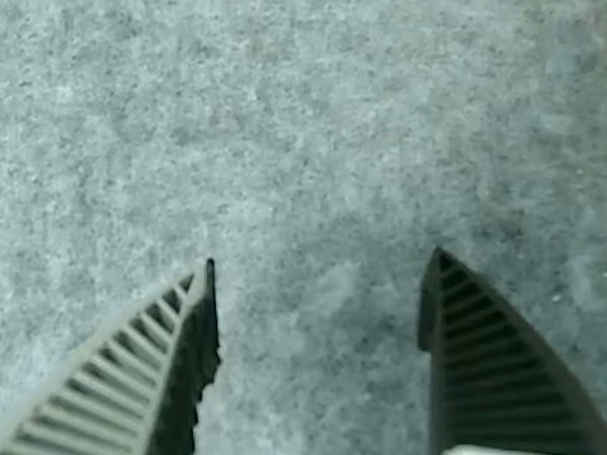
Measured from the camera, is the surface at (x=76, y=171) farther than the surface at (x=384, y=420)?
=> Yes.
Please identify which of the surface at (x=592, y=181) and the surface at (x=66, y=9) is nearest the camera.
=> The surface at (x=592, y=181).
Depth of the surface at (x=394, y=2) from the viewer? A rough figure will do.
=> Approximately 14 cm.
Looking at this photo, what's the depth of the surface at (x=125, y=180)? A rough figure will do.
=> Approximately 15 cm.
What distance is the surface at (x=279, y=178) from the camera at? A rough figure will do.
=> Approximately 14 cm.
